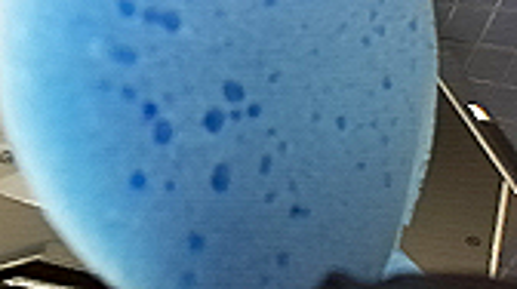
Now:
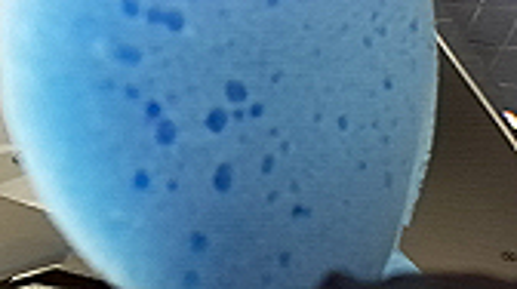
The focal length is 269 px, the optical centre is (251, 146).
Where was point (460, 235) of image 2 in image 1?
[429, 222]
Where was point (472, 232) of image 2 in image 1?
[440, 219]
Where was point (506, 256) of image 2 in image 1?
[469, 241]
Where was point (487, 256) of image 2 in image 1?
[454, 242]
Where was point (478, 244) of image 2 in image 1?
[446, 230]
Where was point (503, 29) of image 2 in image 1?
[477, 28]
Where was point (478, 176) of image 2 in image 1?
[445, 166]
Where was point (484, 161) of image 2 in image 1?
[450, 152]
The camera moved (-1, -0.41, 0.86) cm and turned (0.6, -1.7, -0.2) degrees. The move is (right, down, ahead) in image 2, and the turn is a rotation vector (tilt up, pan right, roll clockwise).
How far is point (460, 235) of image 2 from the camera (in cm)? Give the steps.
Same point in image 1: (429, 222)
Lens distortion: small
With the camera's turn undone = (429, 222) rotated by (-0.6, 1.7, 0.2) degrees = (441, 227)
Parallax in x = 441 - 460 = -19 px
Pixels from centre = 441 - 251 = 190 px
Depth = (focal length × move right - pixels from centre × move ahead) / parallax = (269 × (-1) - 190 × 0.86) / (-19) = (-269 - 163.4) / (-19) = -432.4 / (-19) = 22.8 cm
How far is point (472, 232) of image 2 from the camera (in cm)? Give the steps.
Same point in image 1: (440, 219)
Lens distortion: small
With the camera's turn undone = (440, 219) rotated by (-0.6, 1.7, 0.2) degrees = (452, 224)
Parallax in x = 452 - 472 = -20 px
Pixels from centre = 452 - 251 = 201 px
Depth = (focal length × move right - pixels from centre × move ahead) / parallax = (269 × (-1) - 201 × 0.86) / (-20) = (-269 - 172.86) / (-20) = -441.86 / (-20) = 22.1 cm
